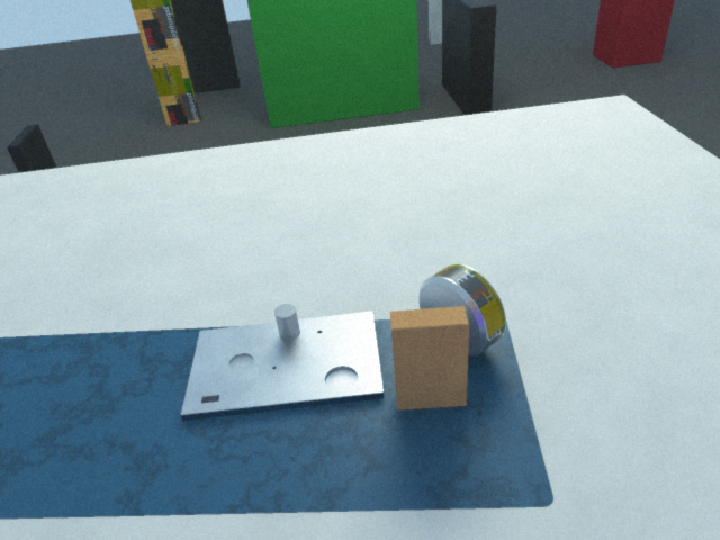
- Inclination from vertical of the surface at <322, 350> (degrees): 90
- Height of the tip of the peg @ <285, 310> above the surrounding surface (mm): 31
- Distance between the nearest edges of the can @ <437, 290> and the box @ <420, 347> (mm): 23
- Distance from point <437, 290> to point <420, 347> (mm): 83
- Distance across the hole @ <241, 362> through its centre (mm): 24
